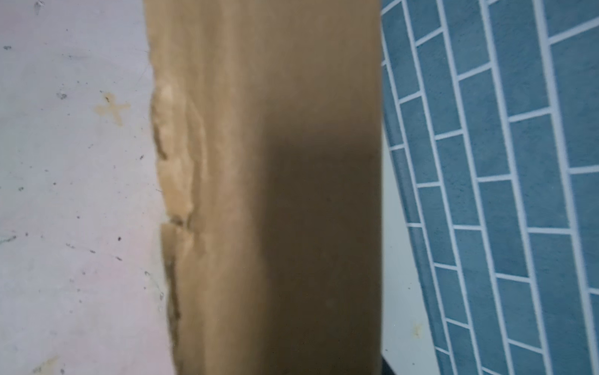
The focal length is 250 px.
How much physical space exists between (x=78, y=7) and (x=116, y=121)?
8.1 centimetres

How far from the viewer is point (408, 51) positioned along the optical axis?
0.374 m

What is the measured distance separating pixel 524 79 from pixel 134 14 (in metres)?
0.390

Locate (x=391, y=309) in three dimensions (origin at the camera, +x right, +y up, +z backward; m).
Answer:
(0.130, -0.164, -0.368)

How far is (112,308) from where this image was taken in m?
0.177

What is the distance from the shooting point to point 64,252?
0.164 metres

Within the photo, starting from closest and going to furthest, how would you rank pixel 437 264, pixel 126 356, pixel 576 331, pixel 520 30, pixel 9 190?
pixel 9 190 → pixel 126 356 → pixel 520 30 → pixel 576 331 → pixel 437 264

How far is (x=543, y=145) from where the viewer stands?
0.959 feet

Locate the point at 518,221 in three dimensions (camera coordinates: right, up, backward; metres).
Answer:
(0.268, -0.038, -0.326)

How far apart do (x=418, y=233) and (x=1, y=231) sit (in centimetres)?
48.2

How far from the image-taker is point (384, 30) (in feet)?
1.285

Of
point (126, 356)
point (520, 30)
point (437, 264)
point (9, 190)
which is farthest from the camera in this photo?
point (437, 264)

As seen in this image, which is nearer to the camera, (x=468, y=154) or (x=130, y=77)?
(x=130, y=77)

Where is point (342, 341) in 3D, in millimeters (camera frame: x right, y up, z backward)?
(10, -34, -59)

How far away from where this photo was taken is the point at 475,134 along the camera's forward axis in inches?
13.27

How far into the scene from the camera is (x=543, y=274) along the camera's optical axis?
12.63 inches

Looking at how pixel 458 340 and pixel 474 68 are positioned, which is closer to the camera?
pixel 474 68

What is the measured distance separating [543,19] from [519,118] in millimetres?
91

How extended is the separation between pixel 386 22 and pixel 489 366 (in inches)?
20.04

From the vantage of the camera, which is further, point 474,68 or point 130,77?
point 474,68

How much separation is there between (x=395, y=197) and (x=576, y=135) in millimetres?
191

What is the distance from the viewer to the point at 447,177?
37.6 centimetres

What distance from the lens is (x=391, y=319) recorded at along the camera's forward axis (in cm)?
36.6
